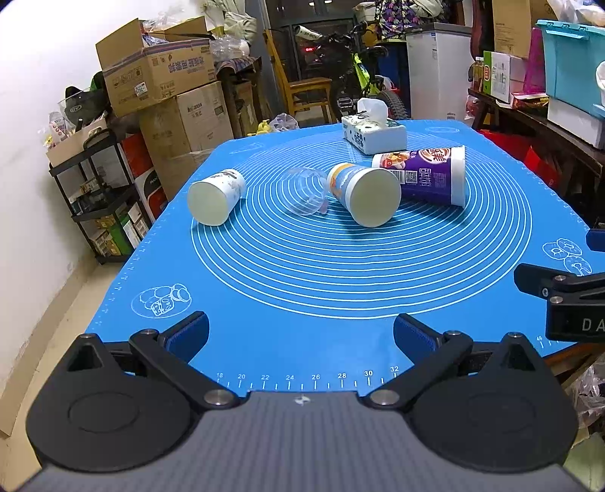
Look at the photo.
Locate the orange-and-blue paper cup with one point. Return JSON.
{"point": [365, 194]}
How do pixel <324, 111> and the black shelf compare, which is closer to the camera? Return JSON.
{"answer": "black shelf"}
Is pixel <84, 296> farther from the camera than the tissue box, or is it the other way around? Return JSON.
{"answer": "pixel <84, 296>"}
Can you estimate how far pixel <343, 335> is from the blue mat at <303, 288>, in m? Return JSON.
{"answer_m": 0.067}
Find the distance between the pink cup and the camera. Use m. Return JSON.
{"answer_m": null}
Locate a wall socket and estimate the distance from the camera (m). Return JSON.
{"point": null, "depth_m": null}
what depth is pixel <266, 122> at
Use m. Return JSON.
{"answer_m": 1.813}
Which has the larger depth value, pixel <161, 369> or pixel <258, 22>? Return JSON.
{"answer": "pixel <258, 22>"}
